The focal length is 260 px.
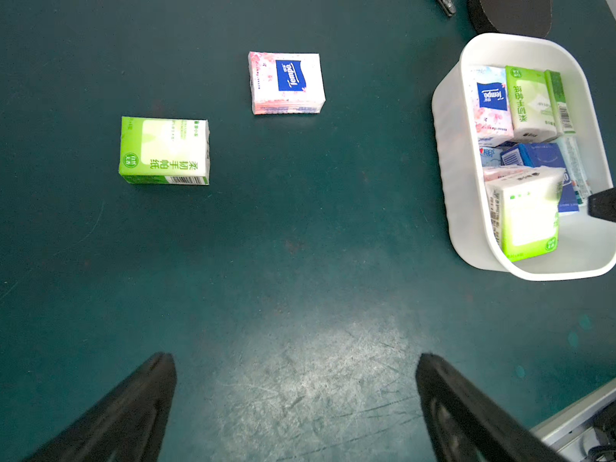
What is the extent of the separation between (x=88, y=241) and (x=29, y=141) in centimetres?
10.2

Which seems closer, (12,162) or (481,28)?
(12,162)

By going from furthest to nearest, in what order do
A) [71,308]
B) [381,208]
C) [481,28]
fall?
[481,28] → [381,208] → [71,308]

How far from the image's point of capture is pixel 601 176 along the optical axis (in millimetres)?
286

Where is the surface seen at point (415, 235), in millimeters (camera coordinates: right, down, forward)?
(120, 4, 295)

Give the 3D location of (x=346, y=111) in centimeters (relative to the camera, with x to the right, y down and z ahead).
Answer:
(4.3, -13.0, 29.7)

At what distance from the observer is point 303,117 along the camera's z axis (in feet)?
0.932

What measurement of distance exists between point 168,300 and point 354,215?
0.650ft

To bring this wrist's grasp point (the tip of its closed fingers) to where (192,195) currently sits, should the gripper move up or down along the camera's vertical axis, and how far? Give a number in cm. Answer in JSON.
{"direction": "up", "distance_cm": 8.1}

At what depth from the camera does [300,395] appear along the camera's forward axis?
24.6 centimetres

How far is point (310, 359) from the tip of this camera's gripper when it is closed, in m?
0.169

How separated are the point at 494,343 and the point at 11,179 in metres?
0.501

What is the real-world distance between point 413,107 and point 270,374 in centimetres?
32.1

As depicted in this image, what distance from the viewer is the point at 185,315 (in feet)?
0.764

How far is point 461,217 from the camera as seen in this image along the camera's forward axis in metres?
0.279

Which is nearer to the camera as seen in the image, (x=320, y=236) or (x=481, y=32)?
(x=320, y=236)

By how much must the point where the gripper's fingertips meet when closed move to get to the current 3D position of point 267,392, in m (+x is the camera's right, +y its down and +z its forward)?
(-0.034, 0.090, 0.143)

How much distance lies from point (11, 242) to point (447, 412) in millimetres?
326

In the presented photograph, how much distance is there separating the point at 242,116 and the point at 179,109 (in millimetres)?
63

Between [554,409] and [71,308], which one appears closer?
[71,308]

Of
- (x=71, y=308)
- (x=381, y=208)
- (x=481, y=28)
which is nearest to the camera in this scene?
(x=71, y=308)

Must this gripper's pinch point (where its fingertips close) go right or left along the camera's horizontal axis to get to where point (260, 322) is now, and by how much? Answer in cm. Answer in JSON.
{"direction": "left", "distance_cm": 4.2}

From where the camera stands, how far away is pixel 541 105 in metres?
0.280

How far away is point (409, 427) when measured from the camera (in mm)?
264

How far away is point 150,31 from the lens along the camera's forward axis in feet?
0.851

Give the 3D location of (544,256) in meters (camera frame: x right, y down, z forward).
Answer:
(0.247, 0.024, 0.281)

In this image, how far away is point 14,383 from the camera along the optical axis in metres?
0.199
